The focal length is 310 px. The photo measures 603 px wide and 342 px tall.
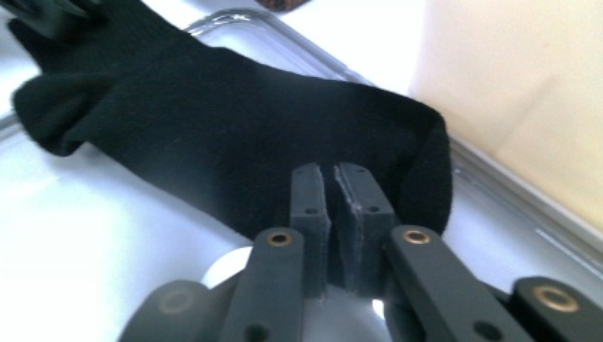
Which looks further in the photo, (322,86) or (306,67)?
(306,67)

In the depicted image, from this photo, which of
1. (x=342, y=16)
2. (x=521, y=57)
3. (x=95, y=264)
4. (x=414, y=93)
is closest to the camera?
(x=521, y=57)

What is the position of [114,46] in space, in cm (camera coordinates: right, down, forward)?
(-10.1, -6.7, 16.6)

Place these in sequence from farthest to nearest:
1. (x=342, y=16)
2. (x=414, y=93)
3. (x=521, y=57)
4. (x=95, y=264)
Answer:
1. (x=342, y=16)
2. (x=414, y=93)
3. (x=95, y=264)
4. (x=521, y=57)

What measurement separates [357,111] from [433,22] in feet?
0.138

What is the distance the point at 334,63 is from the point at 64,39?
0.147 metres

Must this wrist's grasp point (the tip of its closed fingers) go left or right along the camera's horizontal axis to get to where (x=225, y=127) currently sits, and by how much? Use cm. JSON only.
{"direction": "left", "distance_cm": 3.8}

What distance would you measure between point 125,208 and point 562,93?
15.8 cm

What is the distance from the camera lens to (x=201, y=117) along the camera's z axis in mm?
127

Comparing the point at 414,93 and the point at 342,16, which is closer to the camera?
the point at 414,93

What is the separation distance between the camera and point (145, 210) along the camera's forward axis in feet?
0.416

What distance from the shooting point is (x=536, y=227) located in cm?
11.2

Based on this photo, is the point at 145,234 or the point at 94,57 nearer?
the point at 145,234

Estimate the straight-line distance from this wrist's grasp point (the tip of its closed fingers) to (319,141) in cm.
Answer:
1.7

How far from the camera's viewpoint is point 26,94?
0.124 m

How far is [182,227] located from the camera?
122mm

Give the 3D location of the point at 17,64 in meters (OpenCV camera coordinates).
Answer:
(-0.167, -0.062, 0.181)

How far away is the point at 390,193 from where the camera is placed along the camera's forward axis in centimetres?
10.2

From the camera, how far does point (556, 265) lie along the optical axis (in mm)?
106

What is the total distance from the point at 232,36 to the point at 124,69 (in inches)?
2.48

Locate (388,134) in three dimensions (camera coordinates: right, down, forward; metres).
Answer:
(0.033, -0.013, 0.114)

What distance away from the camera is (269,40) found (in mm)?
177

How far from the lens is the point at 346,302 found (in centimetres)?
9.7

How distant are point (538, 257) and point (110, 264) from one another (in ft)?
0.510

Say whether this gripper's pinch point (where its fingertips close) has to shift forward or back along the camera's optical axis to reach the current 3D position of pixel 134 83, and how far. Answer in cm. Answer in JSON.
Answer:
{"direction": "forward", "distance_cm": 2.9}

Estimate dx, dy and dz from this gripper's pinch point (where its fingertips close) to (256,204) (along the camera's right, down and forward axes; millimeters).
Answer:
(-23, 5, -11)

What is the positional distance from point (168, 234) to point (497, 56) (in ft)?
0.433
